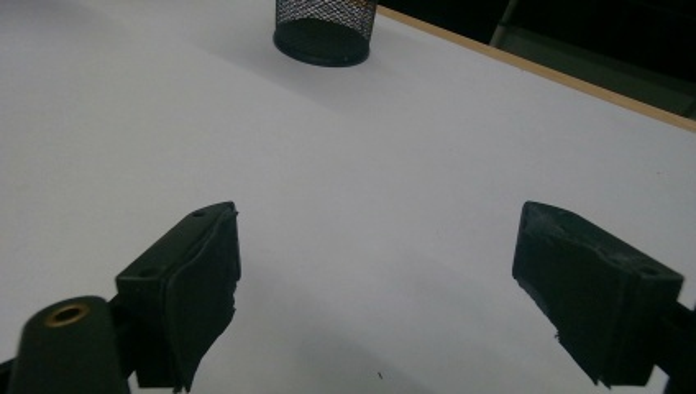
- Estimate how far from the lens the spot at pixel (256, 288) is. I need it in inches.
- About 5.5 in
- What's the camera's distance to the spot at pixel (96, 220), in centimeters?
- About 14.8 cm
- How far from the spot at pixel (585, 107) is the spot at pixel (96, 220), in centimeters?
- About 36.3 cm
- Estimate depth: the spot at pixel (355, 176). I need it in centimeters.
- About 19.6 cm
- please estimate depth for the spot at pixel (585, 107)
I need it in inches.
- About 12.2 in
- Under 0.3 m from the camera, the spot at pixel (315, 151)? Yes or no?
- Yes
